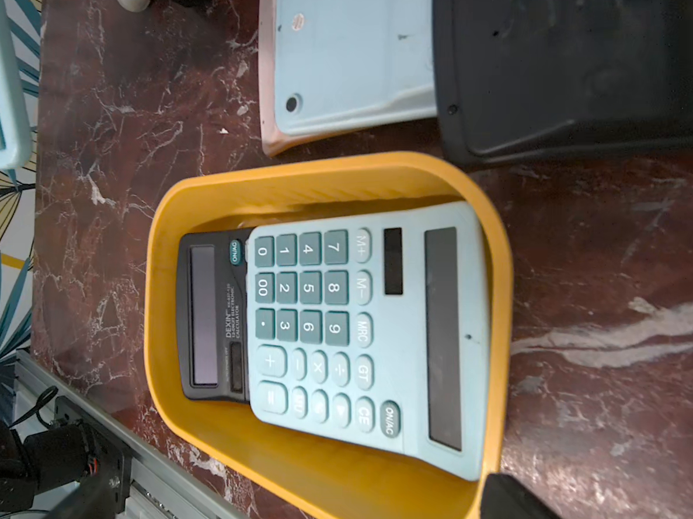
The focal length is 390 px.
- How far do the arm's fingertips sit from the light blue calculator at pixel 369,326?
- 12.6 cm
- Which way and how far, on each of its three axes, should the hand travel to reach the shallow yellow-orange plastic storage box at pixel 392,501?
- 4.7 cm right, 9.3 cm down, 6.3 cm forward
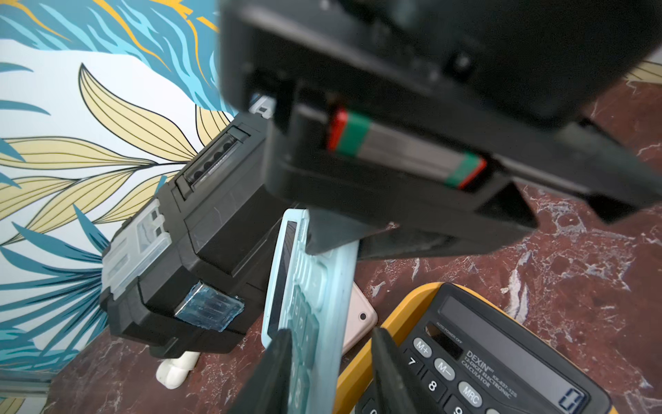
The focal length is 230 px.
- How far do the arm's fingertips sit from the light blue calculator?
- 1.2 cm
